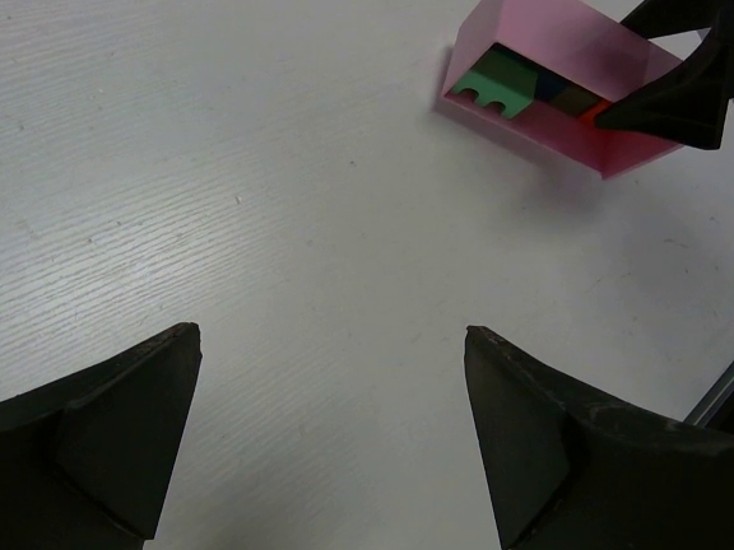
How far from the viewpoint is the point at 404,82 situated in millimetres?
399

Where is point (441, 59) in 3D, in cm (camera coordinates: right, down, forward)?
(6.2, -18.1, 42.1)

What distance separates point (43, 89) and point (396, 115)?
9.35 inches

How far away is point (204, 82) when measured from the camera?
325mm

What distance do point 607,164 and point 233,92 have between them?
308 mm

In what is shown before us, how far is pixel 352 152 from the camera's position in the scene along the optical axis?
1.200ft

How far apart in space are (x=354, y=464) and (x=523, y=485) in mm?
239

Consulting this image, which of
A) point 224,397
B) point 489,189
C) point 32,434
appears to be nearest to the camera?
point 32,434

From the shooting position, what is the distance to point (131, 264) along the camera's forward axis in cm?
28.5

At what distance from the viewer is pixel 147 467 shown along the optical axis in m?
0.110

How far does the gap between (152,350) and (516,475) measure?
85 millimetres

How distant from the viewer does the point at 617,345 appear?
1.477 ft

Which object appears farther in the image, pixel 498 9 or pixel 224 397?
pixel 498 9

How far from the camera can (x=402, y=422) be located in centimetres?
34.3

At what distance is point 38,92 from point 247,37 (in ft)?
0.455

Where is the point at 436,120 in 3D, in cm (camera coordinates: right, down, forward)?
(5.6, -12.5, 40.7)

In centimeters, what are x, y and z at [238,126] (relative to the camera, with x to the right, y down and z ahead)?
(-8.5, -9.9, 33.0)

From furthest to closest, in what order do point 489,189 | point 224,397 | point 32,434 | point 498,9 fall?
point 489,189 > point 498,9 > point 224,397 > point 32,434

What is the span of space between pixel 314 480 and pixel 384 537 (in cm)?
6.3

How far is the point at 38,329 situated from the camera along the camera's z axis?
0.846 ft

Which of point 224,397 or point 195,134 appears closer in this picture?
point 224,397

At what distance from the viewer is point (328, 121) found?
36.2 centimetres
